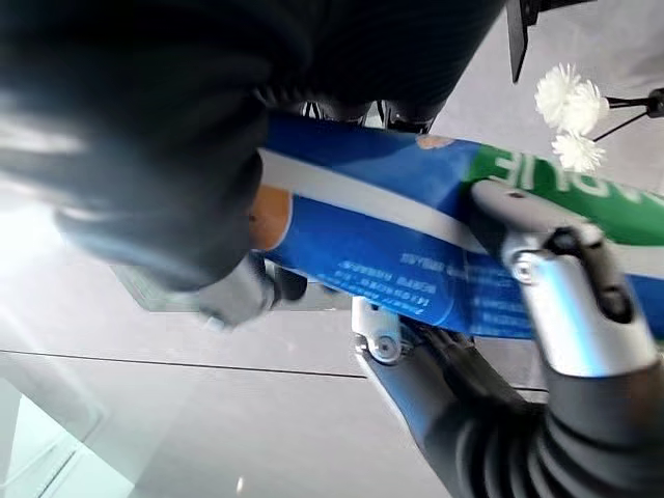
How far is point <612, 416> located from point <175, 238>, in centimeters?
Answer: 9.2 cm.
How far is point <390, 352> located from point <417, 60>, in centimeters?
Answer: 10.9 cm.
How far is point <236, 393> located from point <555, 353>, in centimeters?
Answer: 84.3 cm.
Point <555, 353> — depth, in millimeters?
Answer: 68 mm.
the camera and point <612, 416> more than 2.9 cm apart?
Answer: Yes.
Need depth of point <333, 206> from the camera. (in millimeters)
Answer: 94 mm.
